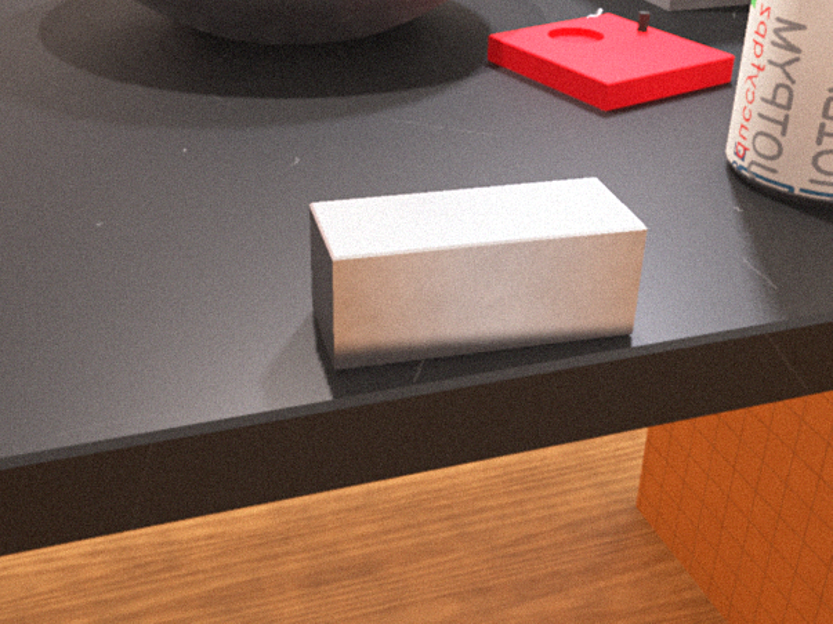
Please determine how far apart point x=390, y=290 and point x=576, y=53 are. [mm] approximately 263 millimetres
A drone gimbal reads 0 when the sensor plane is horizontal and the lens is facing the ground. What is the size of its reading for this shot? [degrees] approximately 60°
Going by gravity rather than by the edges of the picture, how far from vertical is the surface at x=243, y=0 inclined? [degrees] approximately 40°
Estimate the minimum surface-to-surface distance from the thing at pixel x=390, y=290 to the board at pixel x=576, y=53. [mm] approximately 158 millimetres
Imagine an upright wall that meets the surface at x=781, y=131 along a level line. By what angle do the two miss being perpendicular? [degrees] approximately 90°
